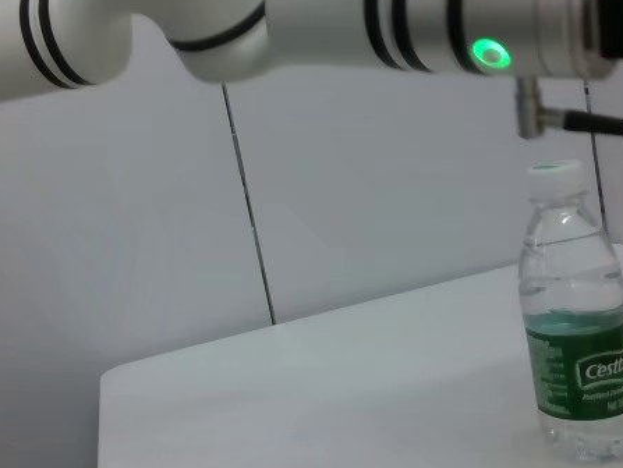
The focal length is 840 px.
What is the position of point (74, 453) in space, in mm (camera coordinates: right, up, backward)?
(-248, -230, -885)

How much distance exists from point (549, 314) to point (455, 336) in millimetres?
277

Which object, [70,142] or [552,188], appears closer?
[552,188]

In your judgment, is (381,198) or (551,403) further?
(381,198)

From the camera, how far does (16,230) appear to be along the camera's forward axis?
845 mm

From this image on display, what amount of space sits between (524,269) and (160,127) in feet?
1.551

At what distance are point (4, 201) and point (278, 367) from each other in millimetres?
321

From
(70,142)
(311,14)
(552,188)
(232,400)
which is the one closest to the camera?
(311,14)

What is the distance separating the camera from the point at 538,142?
3.157 feet

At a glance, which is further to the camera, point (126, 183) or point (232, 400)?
point (126, 183)

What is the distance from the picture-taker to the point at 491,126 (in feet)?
3.110

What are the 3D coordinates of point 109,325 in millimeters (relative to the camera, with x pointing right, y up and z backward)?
(-211, -95, -879)

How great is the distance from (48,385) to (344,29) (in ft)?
2.001

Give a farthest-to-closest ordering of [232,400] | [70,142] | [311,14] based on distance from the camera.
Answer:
[70,142] > [232,400] > [311,14]

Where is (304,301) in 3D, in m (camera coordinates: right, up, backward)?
(-0.008, -0.075, -0.933)

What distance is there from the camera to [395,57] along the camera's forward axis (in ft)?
1.290

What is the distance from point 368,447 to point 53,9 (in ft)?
1.136

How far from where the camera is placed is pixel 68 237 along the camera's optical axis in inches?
33.83

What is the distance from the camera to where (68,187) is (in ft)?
2.804

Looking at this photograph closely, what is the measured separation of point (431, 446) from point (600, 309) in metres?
0.152

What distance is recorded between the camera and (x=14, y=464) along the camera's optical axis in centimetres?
87.3

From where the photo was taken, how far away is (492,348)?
0.724 metres

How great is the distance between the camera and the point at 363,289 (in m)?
0.944
